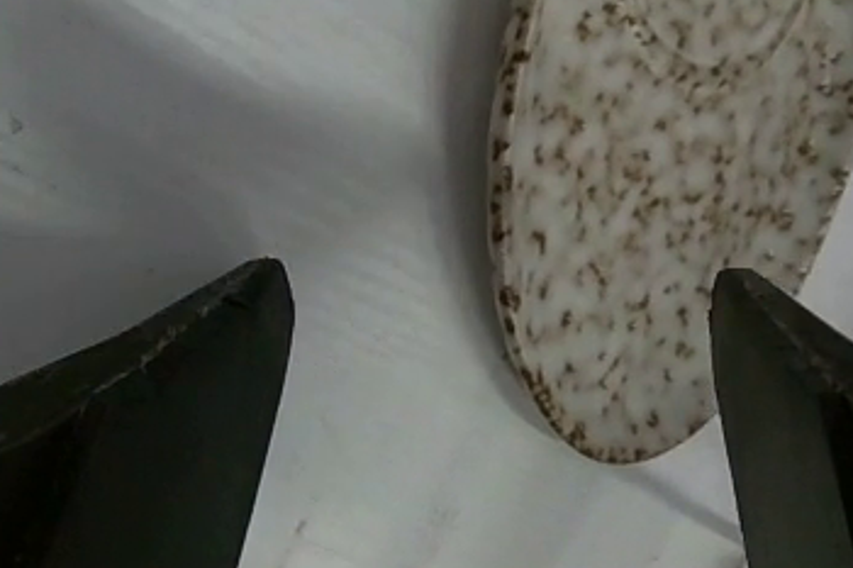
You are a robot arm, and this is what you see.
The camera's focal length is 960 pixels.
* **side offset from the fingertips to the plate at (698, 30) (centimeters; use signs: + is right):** +4.0
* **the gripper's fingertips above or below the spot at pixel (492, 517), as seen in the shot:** above
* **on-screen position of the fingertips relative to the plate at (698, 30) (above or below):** below
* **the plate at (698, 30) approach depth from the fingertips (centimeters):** 7.0
